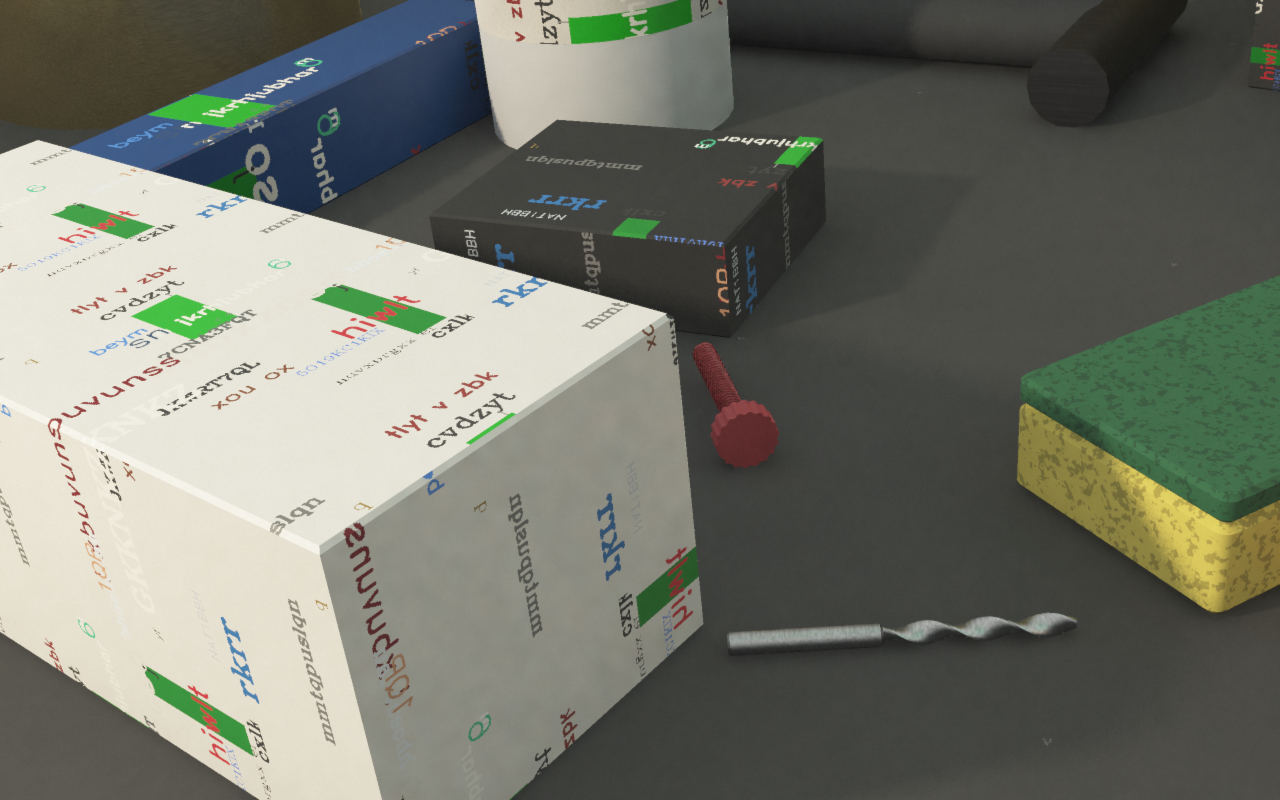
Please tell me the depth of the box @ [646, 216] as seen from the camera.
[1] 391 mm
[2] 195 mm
1
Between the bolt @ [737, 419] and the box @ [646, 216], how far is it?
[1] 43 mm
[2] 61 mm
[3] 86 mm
3
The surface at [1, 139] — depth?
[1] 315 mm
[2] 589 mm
2
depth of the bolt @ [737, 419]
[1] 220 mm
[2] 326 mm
2
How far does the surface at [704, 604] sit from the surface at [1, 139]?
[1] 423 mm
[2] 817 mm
1
